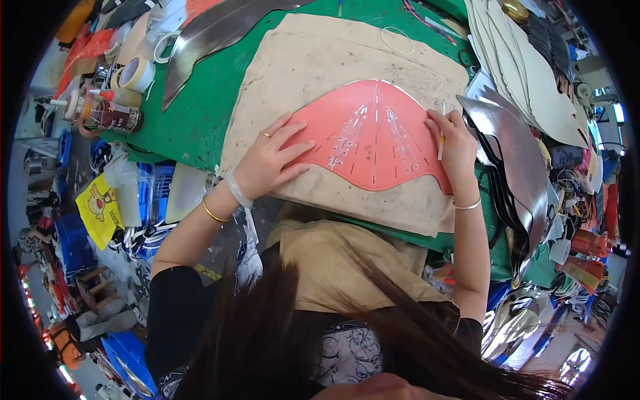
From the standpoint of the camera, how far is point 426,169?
30.9 centimetres

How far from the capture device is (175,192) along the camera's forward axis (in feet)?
2.50

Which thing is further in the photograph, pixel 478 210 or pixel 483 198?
pixel 483 198

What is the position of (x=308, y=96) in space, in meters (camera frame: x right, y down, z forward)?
(-0.020, -0.170, 0.302)

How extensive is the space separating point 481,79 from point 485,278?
0.41m

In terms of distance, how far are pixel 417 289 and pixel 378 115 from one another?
0.857 feet

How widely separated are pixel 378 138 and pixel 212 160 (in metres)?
0.30

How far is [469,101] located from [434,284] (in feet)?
1.68

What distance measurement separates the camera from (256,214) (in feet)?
3.41

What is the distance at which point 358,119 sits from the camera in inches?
11.99

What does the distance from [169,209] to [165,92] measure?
2.086ft

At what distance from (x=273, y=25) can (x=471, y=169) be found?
0.46m

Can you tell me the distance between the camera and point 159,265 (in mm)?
235

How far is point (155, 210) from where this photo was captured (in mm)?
709

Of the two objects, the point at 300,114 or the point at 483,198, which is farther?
the point at 483,198

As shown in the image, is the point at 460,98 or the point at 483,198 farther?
the point at 483,198

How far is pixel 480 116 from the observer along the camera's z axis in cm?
28.2

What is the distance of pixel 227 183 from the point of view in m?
0.26

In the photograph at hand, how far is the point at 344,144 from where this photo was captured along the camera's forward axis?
12.21 inches

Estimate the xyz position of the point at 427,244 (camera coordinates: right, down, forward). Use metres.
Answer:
(0.201, 0.082, 0.346)

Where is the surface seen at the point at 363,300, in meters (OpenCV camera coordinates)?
(0.038, 0.088, 0.164)
